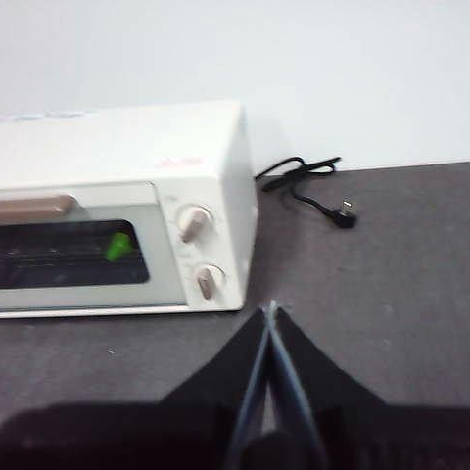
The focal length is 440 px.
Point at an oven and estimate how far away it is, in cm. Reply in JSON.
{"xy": [97, 211], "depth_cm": 43.5}
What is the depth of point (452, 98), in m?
0.729
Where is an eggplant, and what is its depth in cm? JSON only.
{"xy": [119, 247], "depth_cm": 47.8}
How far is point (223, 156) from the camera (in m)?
0.435
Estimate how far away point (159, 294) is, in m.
0.499
